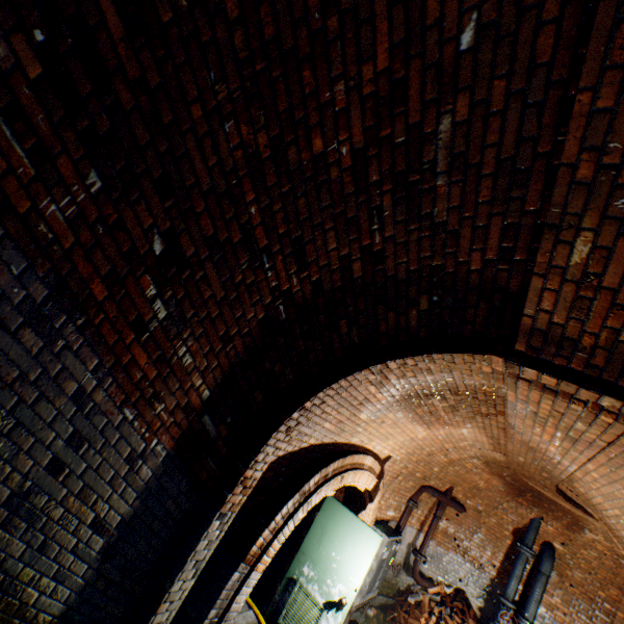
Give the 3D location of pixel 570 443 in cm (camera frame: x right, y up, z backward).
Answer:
(266, -135, -339)

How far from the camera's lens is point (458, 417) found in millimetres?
4939

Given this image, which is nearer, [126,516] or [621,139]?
[621,139]

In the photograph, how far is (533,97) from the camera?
5.78ft

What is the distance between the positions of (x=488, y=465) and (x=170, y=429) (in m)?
8.05

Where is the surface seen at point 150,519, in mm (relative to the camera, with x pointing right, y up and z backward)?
(-1351, -1735, -2870)

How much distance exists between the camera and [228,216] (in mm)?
2292

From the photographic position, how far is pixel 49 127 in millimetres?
1621

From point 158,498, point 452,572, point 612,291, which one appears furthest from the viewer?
point 452,572

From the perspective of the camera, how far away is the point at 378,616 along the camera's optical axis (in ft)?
25.9

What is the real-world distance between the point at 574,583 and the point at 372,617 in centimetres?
536

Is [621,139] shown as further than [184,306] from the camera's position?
No

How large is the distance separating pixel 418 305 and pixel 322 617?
5.07 m

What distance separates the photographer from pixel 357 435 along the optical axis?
15.8ft

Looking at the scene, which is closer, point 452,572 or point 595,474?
point 595,474

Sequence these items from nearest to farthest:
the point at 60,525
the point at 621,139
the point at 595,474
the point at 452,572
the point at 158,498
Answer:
the point at 621,139 → the point at 60,525 → the point at 158,498 → the point at 595,474 → the point at 452,572

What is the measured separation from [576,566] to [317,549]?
7.74 metres

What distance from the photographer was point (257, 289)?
266 centimetres

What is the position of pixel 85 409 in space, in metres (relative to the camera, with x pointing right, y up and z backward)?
(-1.46, -0.62, -2.20)

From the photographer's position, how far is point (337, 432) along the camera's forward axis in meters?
4.41

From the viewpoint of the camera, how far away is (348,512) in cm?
553

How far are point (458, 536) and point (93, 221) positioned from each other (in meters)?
11.2

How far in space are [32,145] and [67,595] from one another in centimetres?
305
